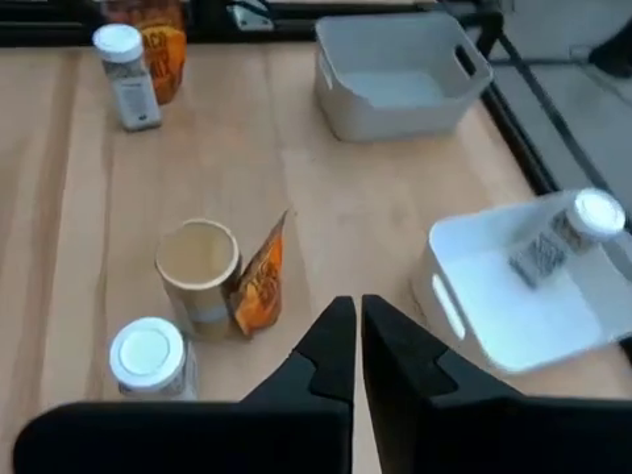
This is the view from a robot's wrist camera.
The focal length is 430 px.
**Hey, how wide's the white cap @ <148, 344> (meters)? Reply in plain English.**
The breadth of the white cap @ <148, 344> is about 0.045 m.

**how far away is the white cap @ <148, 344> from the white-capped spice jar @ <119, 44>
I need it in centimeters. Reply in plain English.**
The real-world distance between the white-capped spice jar @ <119, 44> and the white cap @ <148, 344> is approximately 30.7 cm.

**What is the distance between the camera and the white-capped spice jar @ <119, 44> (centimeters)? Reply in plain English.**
The z-distance from the camera to the white-capped spice jar @ <119, 44> is 41.3 cm.

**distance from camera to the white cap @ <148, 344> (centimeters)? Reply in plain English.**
Seen from the camera, the white cap @ <148, 344> lies at a depth of 26.8 cm.

